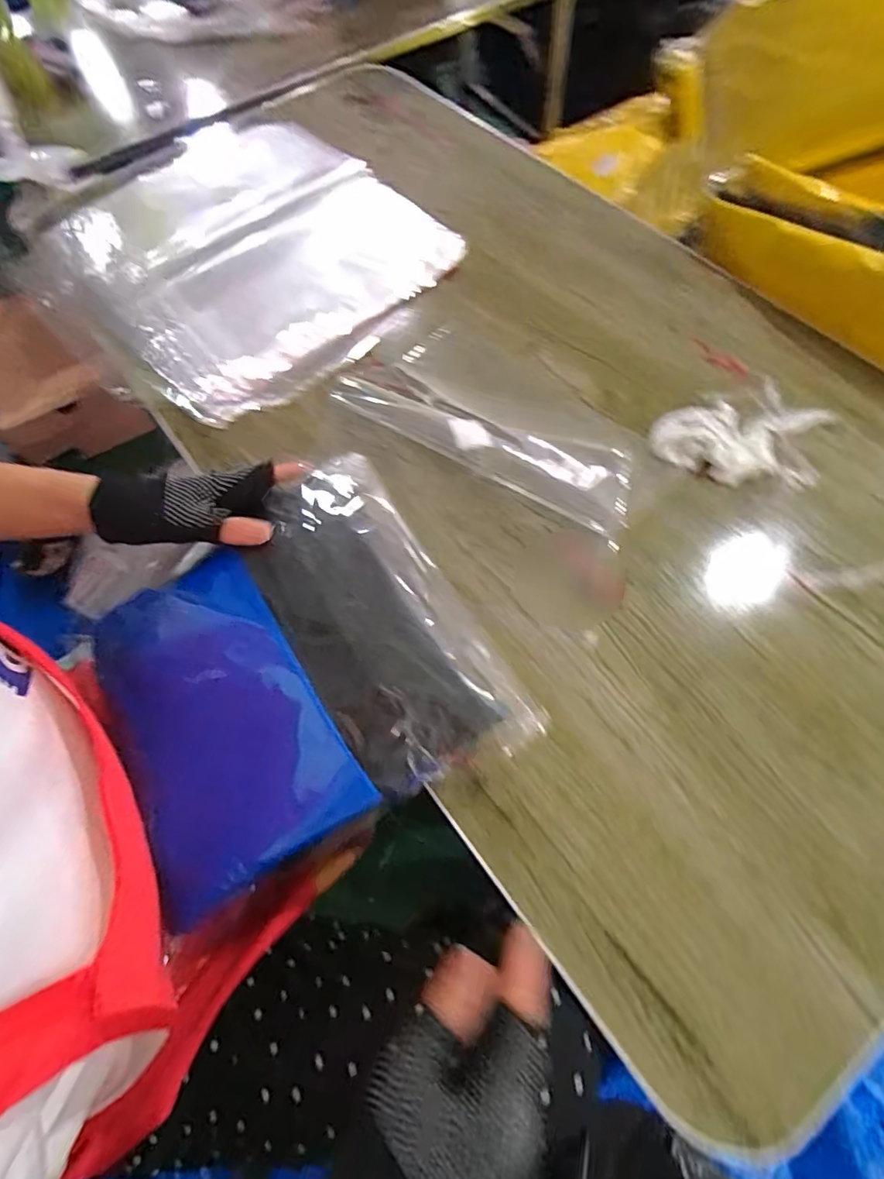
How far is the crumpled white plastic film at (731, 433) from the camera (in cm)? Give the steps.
Opposite edges: (657, 419), (815, 481)
True span ~ 15.9 cm
Span in the image = sqrt((815 - 657)**2 + (481 - 419)**2) = 170 px
Focal length ~ 550 px
Depth = focal length * true span / span in the image = 550 * 15.9 / 170 = 51.4 cm
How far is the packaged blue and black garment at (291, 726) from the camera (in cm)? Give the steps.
Opposite edges: (166, 919), (536, 710)
True span ~ 29.9 cm
Span in the image = sqrt((536 - 166)**2 + (919 - 710)**2) = 425 px
Depth = focal length * true span / span in the image = 550 * 29.9 / 425 = 38.7 cm
